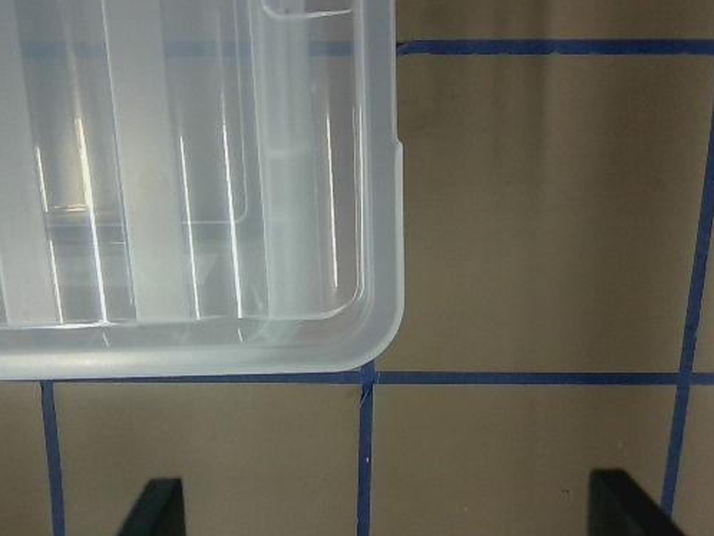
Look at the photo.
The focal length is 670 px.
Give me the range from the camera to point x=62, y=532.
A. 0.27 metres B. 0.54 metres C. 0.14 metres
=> B. 0.54 metres
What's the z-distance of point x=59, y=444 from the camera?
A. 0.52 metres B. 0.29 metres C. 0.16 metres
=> A. 0.52 metres
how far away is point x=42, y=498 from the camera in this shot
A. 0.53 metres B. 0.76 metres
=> A. 0.53 metres
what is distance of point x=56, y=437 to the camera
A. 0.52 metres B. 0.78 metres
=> A. 0.52 metres
